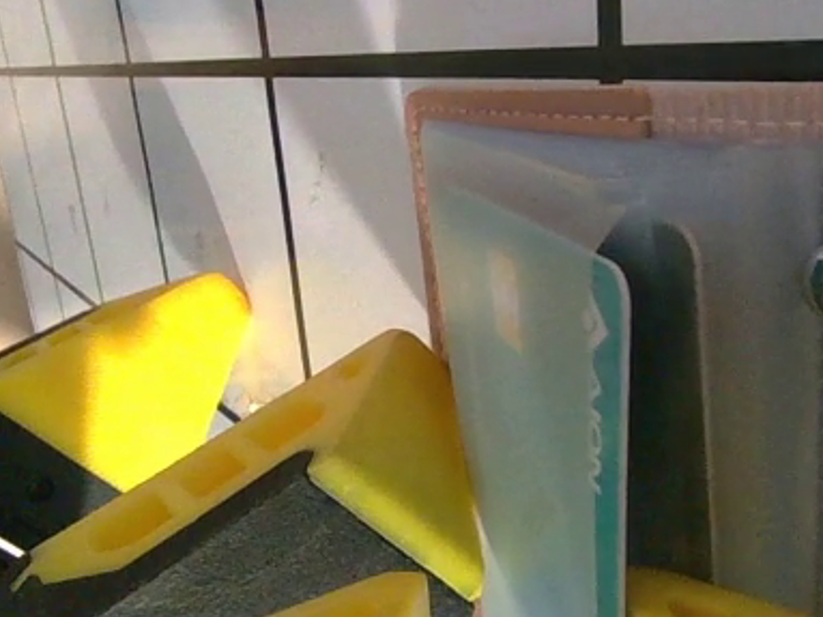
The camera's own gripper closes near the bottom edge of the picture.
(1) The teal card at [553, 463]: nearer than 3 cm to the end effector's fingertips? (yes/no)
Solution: yes
